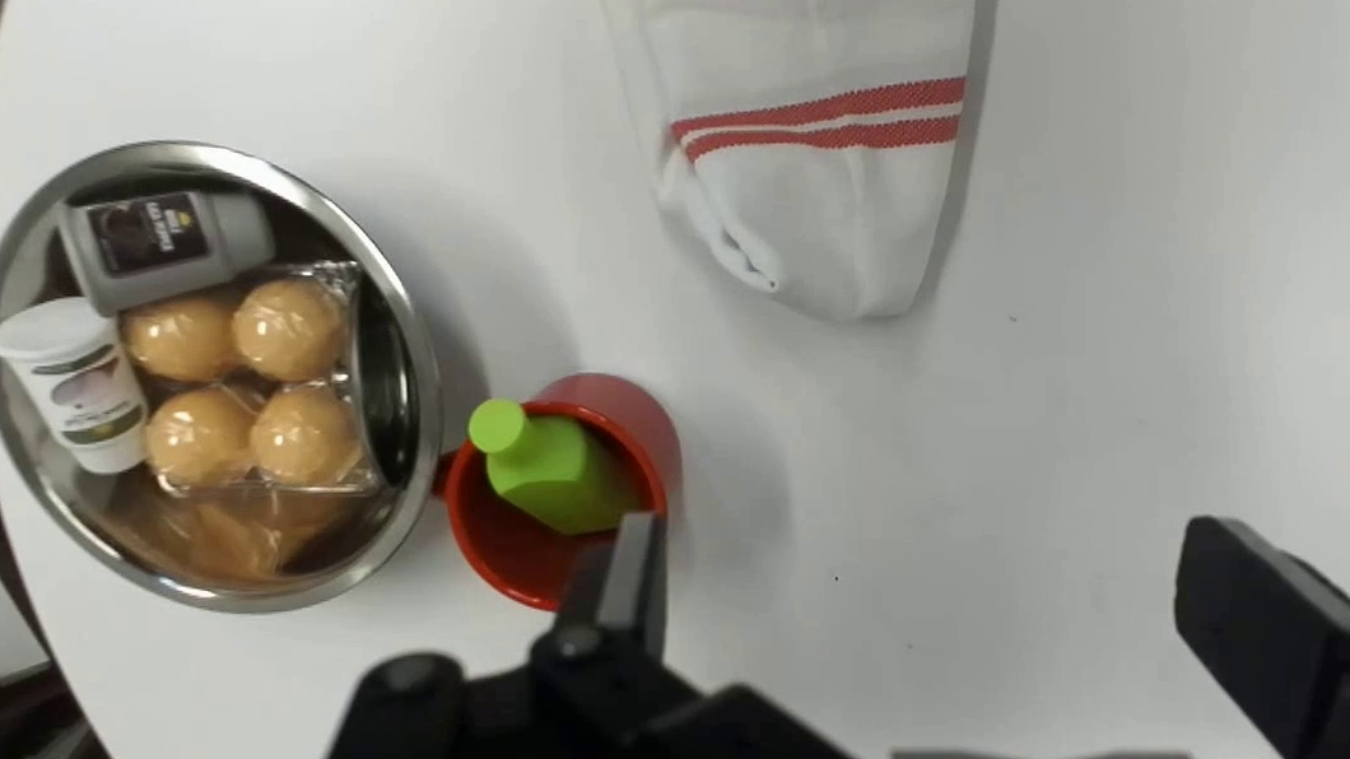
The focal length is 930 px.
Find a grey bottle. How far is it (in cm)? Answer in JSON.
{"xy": [161, 250], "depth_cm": 39.9}
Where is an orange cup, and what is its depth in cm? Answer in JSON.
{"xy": [650, 428], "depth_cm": 40.4}
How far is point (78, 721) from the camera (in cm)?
93.9
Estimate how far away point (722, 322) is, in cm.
42.9
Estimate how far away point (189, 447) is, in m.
0.404
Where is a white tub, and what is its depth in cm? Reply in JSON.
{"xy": [75, 382], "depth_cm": 40.6}
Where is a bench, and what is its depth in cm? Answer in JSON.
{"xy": [1070, 396], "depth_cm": 42.3}
